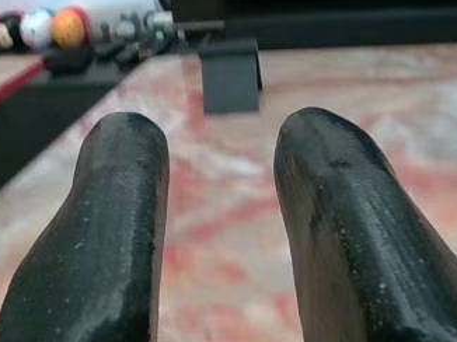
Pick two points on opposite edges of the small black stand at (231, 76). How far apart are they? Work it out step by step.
Real span ≈ 6.6 cm
Endpoints: (202, 80), (259, 74)
Span in the image = √((259 − 202)² + (80 − 74)²) = 57 px
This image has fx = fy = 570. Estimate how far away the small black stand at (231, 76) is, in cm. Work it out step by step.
Distance = focal length × real span ÷ span in the image = 570 × 6.6 ÷ 57 = 66.0 cm
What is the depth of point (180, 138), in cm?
61.2
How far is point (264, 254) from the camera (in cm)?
40.5
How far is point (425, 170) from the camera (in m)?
0.481
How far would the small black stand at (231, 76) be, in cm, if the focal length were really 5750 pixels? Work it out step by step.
Distance = focal length × real span ÷ span in the image = 5750 × 6.6 ÷ 57 = 665.8 cm
